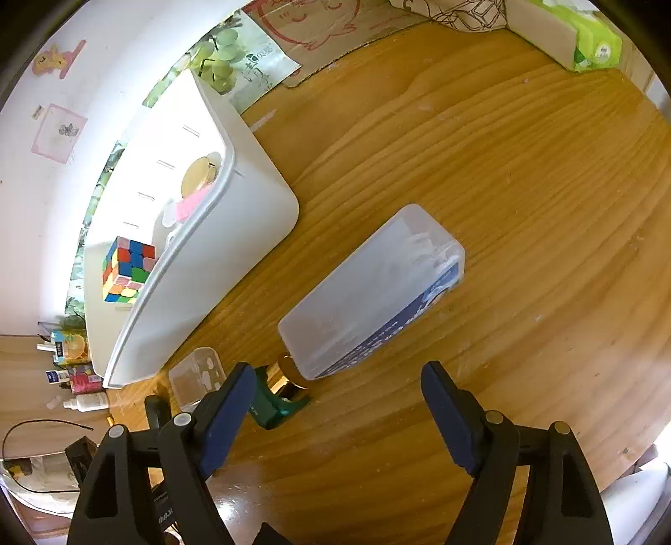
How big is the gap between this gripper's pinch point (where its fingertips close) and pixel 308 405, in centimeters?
6.8

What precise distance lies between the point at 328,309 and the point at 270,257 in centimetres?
10.5

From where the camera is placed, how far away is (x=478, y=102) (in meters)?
0.135

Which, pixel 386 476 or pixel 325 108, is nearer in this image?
pixel 386 476

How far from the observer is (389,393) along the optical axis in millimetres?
155

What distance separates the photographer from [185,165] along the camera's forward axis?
0.264 m

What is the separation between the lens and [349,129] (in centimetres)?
17.6

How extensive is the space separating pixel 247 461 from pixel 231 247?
0.646ft

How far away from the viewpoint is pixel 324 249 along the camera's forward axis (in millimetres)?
178

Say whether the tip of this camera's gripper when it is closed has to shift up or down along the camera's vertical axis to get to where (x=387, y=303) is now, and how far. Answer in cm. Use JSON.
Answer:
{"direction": "up", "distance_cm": 3.4}

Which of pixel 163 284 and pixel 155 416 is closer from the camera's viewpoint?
pixel 163 284

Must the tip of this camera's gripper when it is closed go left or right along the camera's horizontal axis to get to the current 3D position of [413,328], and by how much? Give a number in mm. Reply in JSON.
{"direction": "right", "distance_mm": 43}

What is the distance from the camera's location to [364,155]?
17.0 centimetres

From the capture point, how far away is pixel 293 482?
0.592 feet

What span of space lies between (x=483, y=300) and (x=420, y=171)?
0.306ft

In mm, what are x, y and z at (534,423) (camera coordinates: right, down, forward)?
(123, 80, 115)

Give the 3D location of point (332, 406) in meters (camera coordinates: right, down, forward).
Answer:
(-0.005, 0.076, 0.170)

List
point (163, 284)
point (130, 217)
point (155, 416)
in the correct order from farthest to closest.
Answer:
1. point (130, 217)
2. point (155, 416)
3. point (163, 284)

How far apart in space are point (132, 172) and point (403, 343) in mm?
377

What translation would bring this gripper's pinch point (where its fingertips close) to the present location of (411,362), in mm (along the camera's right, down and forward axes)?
(43, 4, 22)

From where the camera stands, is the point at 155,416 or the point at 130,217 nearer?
the point at 155,416

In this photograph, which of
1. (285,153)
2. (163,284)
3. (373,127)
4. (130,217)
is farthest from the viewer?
(130,217)

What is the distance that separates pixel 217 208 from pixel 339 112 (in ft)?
0.469

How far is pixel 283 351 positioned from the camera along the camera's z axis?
188 mm

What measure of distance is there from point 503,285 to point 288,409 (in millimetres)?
151

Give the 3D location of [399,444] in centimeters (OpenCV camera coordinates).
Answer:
(3.9, 9.8, 15.0)

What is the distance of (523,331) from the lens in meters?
0.125
